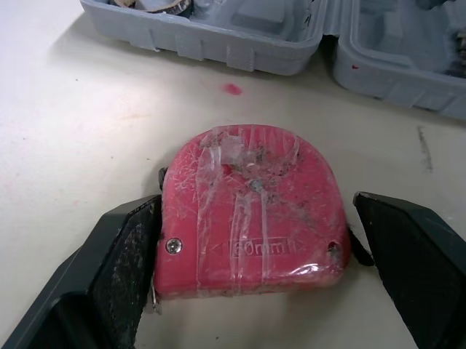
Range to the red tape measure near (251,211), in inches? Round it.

3 in

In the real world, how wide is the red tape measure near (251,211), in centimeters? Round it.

5 cm

